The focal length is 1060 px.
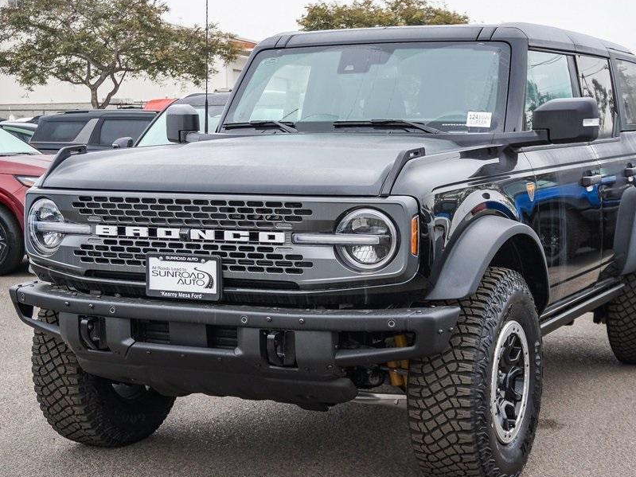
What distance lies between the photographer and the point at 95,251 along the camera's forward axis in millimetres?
4339

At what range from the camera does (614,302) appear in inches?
258

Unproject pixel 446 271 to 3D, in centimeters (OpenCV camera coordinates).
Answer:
(49, 12, 406)

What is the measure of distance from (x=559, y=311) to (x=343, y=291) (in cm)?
200

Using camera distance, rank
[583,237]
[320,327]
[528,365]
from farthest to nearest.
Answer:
[583,237], [528,365], [320,327]

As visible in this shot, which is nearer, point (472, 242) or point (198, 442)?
point (472, 242)

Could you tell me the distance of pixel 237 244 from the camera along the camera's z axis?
4051mm

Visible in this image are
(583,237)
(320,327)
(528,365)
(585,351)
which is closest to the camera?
(320,327)

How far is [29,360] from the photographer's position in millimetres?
7101

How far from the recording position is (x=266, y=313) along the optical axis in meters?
3.91

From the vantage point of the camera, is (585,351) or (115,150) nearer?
(115,150)

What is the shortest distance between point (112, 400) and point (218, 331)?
3.65ft

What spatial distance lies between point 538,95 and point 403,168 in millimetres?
1665

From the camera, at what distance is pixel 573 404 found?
5873 millimetres

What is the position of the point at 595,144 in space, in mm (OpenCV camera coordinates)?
(1577, -535, 6027)

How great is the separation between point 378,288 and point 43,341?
5.70 ft

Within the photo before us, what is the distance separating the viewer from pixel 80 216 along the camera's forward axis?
14.4 ft

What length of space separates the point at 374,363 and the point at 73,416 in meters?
1.64

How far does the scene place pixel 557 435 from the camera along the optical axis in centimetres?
524

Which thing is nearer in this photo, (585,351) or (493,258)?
(493,258)

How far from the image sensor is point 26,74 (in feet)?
144

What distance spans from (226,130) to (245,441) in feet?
5.39

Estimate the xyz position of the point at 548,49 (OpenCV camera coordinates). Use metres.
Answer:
(1.23, -1.01, 5.65)
